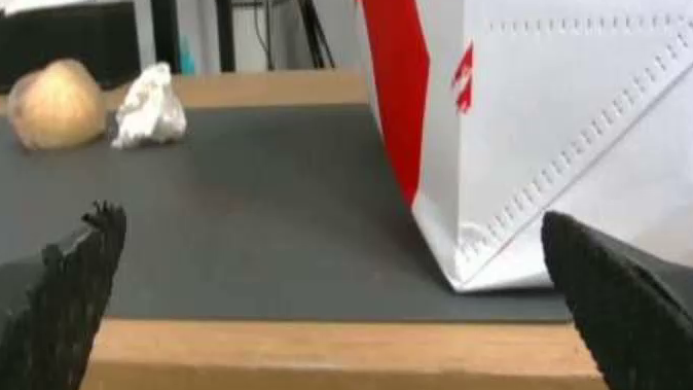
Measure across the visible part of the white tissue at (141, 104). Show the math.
Real span ≈ 5.7 cm
Opposite edges: (118, 108), (178, 100)
Apparent span = √((178 − 118)² + (108 − 100)²) = 61 px
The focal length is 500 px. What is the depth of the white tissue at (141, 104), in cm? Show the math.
Depth = focal length × real span / apparent span = 500 × 5.7 / 61 = 46.7 cm
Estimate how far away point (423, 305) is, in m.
0.237
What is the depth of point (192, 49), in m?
1.396
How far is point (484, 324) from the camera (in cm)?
22.2
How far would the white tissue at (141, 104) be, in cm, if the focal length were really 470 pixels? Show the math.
Depth = focal length × real span / apparent span = 470 × 5.7 / 61 = 43.9 cm
